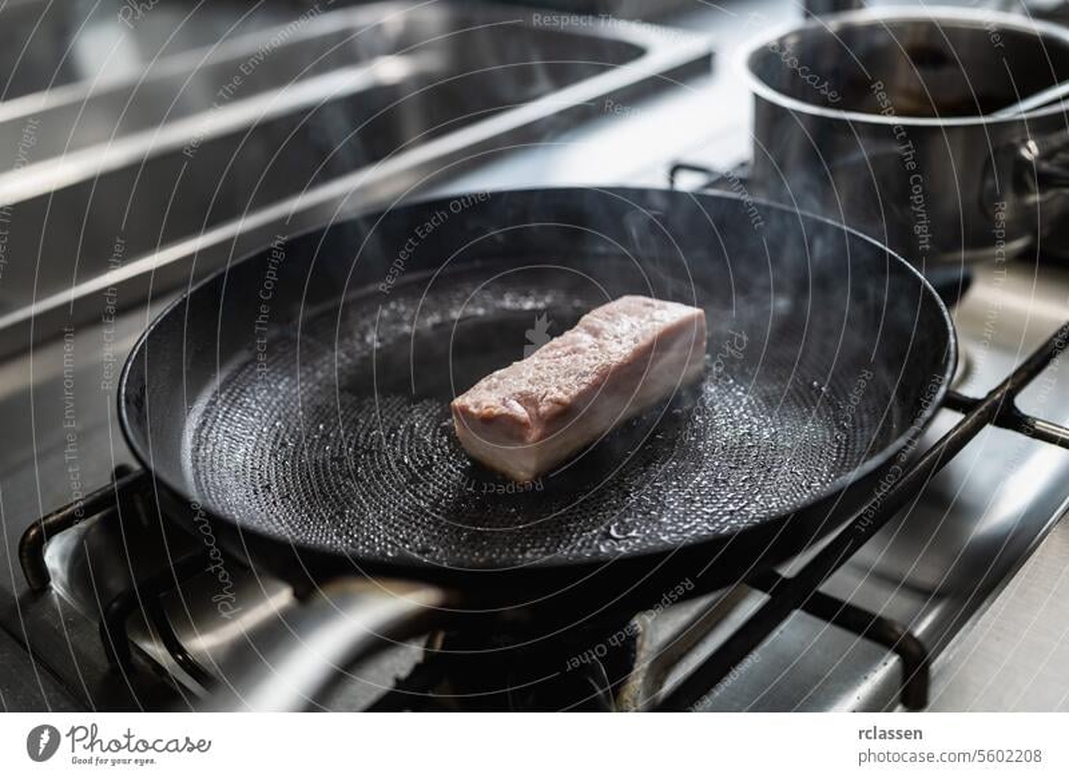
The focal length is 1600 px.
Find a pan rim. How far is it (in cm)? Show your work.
Pixel: (537, 567)
Opposite edges: (130, 447), (952, 373)
Size in the image = √((952 − 130)² + (447 − 373)²) = 825 px
Actual size ≈ 25.1 cm
Distance from the camera = focal length × actual size ÷ size in the image = 1600 × 25.1 ÷ 825 = 48.7 cm
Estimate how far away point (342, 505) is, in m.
0.554
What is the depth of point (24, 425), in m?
0.652
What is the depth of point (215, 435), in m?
0.592
